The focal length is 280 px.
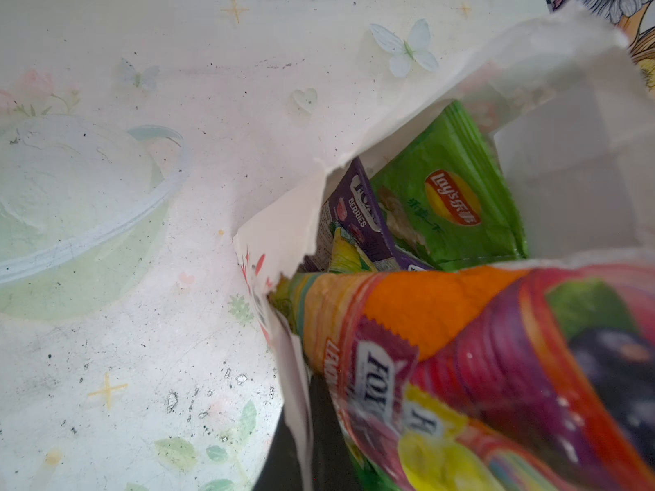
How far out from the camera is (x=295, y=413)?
0.255 feet

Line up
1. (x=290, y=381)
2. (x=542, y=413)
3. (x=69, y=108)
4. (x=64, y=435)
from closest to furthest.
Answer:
1. (x=542, y=413)
2. (x=290, y=381)
3. (x=64, y=435)
4. (x=69, y=108)

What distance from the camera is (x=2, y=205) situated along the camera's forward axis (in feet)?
0.795

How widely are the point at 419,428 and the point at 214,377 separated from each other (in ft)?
0.901

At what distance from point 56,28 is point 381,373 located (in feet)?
1.451

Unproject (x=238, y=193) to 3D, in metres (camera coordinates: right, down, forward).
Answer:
(-0.105, -0.058, 0.316)

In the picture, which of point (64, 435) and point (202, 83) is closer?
point (64, 435)

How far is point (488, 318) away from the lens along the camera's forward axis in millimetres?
63

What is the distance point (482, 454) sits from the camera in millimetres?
67

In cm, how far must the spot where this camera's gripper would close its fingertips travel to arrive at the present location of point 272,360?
23.4

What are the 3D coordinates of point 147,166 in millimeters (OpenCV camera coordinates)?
(-197, -81, 287)

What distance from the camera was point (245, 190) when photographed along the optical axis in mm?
318

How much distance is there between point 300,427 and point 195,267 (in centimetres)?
26.1

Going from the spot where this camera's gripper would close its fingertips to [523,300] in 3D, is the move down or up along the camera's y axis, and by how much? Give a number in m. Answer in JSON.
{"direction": "up", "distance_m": 0.037}

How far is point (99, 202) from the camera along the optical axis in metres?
0.269

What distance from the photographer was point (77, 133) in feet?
0.879

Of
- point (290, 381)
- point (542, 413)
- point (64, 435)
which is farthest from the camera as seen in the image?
point (64, 435)

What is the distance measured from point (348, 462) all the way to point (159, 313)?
282mm

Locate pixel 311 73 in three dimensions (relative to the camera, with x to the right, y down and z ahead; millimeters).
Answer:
(-23, -216, 362)

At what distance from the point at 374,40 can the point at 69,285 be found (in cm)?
47.5

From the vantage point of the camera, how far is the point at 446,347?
0.066m

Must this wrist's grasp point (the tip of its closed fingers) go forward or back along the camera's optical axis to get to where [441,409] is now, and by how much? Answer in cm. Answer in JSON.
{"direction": "back", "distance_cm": 2.7}

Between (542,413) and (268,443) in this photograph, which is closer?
(542,413)

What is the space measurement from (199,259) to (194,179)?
85 mm

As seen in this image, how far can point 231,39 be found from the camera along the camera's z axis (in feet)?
1.088

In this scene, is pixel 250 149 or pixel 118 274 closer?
pixel 118 274

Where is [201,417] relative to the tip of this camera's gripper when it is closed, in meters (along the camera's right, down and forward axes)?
(-0.125, 0.119, 0.188)
